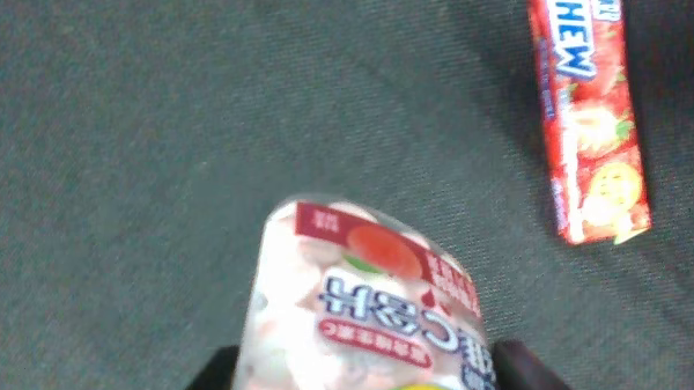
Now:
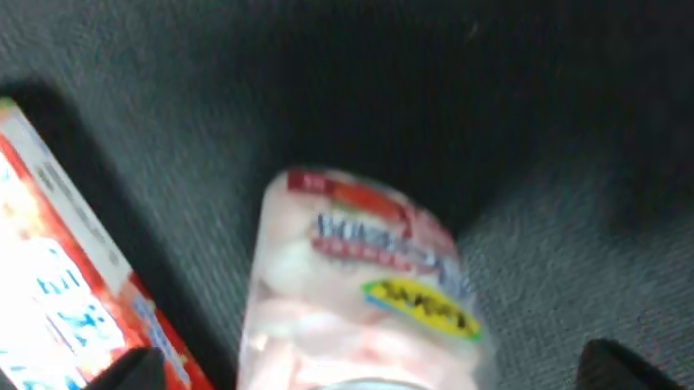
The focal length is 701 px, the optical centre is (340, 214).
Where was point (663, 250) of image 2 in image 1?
out of view
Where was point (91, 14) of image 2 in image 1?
out of view
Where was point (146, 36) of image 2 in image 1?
out of view
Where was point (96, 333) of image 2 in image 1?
[608, 11]
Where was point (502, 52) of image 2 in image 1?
out of view
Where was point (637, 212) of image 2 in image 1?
out of view
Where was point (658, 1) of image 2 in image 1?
out of view
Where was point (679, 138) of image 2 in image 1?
out of view
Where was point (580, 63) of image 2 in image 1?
out of view
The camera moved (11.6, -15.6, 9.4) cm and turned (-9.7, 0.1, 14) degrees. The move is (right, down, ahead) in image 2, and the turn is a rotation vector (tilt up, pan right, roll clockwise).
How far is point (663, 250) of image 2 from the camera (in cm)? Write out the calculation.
In image 1: out of view, so can't triangulate
Depth ≈ 15.6 cm
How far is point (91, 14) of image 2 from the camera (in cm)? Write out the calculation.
In image 1: out of view, so can't triangulate
Depth ≈ 13.2 cm
